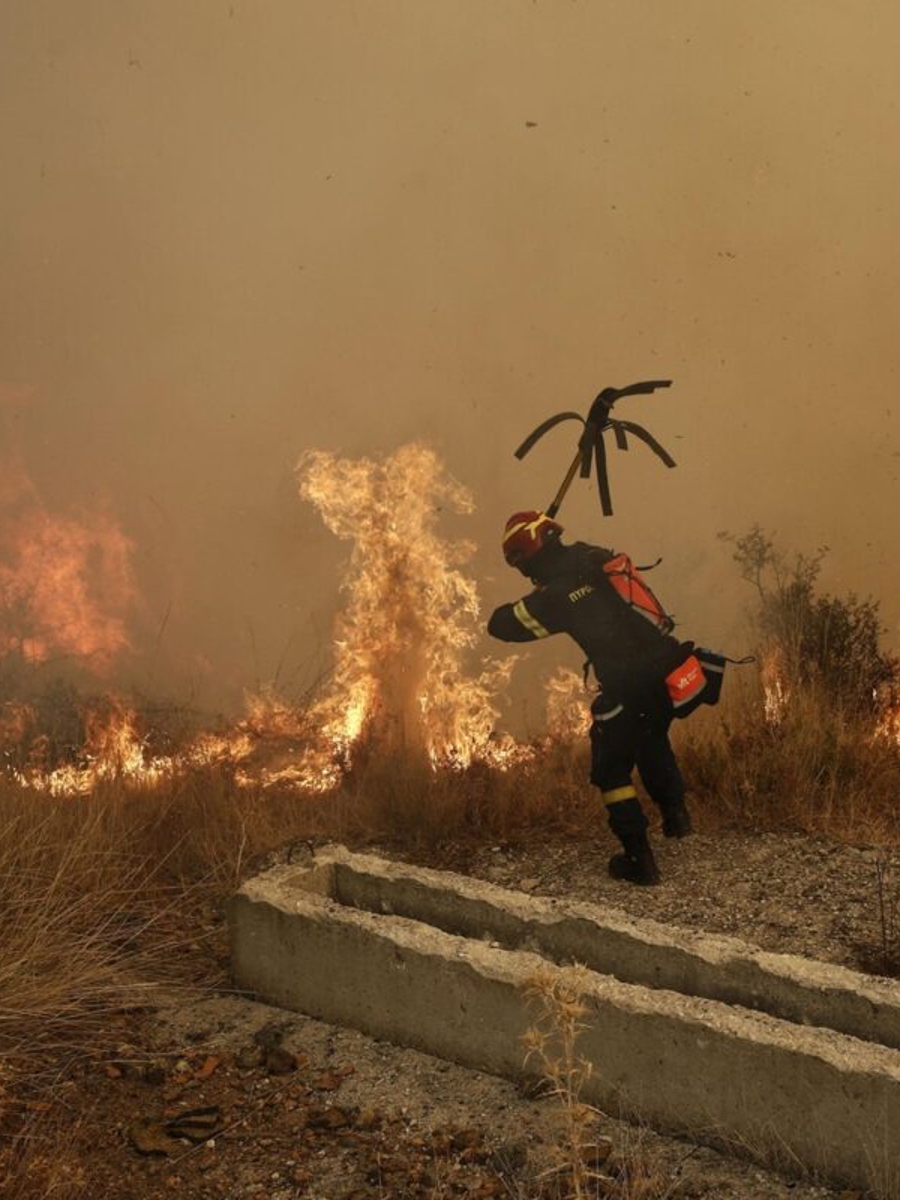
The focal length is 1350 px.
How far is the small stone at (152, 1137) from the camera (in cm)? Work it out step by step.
Edges: (127, 1140), (186, 1140)
Physical span: about 17.6 cm
Apparent span = 186 - 127 = 59 px
Depth = focal length * physical span / apparent span = 1350 * 17.6 / 59 = 402.7 cm
